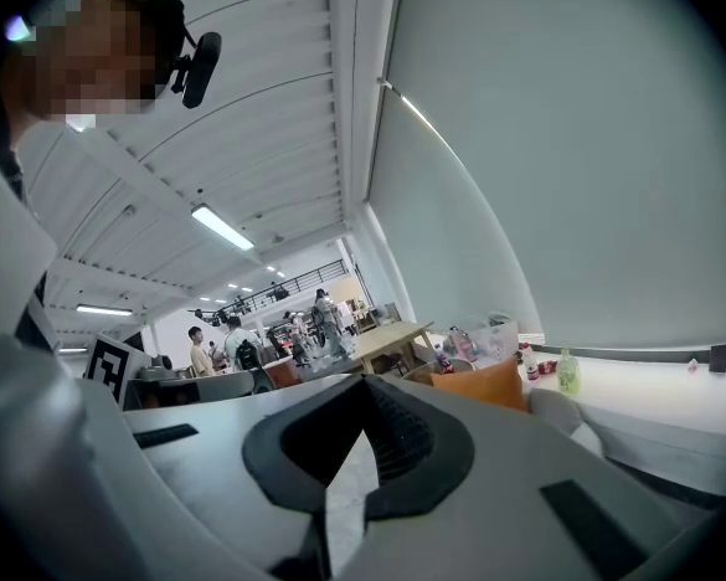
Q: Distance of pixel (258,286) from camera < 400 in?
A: Yes
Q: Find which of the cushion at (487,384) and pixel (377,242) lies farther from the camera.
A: Pixel (377,242)
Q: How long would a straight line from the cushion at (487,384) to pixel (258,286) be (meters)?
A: 5.680 m
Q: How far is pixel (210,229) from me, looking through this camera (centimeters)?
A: 172.7 cm
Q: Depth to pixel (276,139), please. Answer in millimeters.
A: 1444 mm
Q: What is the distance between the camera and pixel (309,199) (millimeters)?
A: 2619 mm
